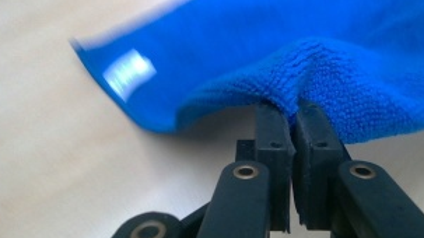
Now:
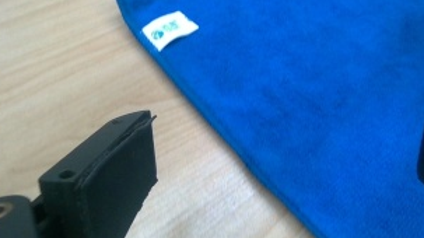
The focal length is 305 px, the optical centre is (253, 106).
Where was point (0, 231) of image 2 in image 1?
on the gripper
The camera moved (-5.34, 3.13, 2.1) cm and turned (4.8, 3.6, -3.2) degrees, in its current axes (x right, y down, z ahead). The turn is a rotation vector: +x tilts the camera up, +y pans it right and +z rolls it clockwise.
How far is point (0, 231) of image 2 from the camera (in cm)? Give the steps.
Match in image 1: it moves with the camera, so can't triangulate
Estimated depth ≈ 5.3 cm
